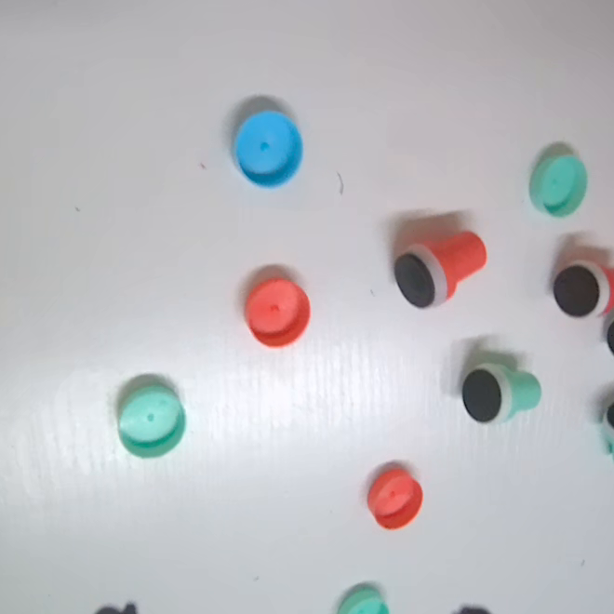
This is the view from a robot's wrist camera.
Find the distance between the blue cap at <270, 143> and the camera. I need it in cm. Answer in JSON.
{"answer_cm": 23.5}

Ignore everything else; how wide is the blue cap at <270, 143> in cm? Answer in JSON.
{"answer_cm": 2.6}

